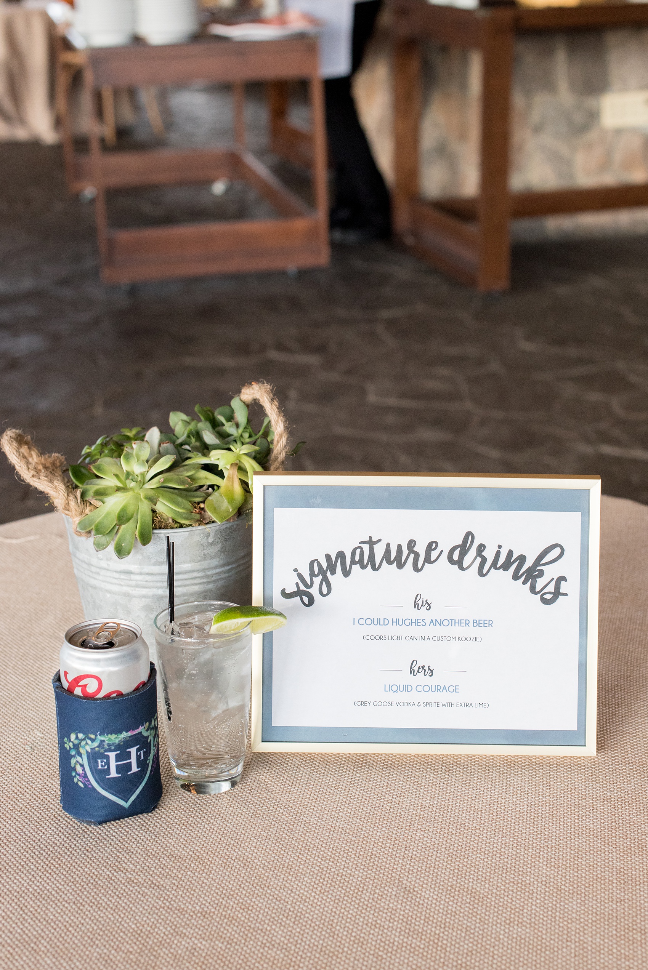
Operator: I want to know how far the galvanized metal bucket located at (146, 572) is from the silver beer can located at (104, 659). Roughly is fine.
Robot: About 147 millimetres
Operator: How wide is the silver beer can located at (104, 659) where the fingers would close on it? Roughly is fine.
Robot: About 62 millimetres
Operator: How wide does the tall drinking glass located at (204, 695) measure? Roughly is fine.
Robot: About 62 millimetres
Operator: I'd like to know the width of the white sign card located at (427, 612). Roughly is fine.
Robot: About 262 millimetres
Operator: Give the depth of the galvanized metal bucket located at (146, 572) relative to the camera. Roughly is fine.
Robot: About 1236 millimetres
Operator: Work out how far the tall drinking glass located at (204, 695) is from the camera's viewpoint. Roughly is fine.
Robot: About 1145 millimetres
